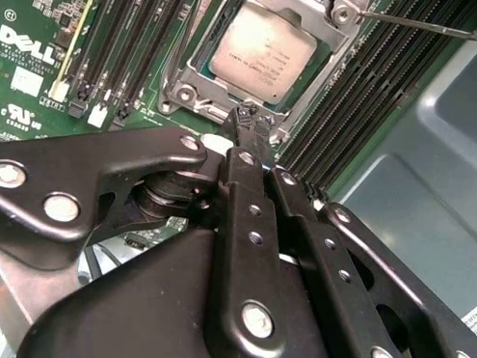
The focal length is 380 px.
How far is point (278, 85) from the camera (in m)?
0.189
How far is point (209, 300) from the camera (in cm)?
7.0
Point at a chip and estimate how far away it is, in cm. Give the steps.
Pixel: (262, 53)
Edges: (225, 32), (298, 76)
Apparent span = √((298 − 225)² + (76 − 32)²) = 85 px
Physical span ≈ 4.2 cm
Depth = focal length × physical span ÷ apparent span = 380 × 4.2 ÷ 85 = 18.8 cm
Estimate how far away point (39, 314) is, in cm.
6.1
